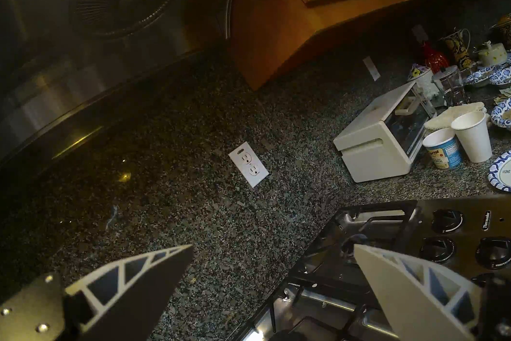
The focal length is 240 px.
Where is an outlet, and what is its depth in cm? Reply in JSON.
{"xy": [244, 157], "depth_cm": 64.1}
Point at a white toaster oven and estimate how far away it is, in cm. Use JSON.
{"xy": [379, 144], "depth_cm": 68.7}
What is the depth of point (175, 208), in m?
0.534
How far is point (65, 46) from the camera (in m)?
0.302
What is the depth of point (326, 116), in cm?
83.0
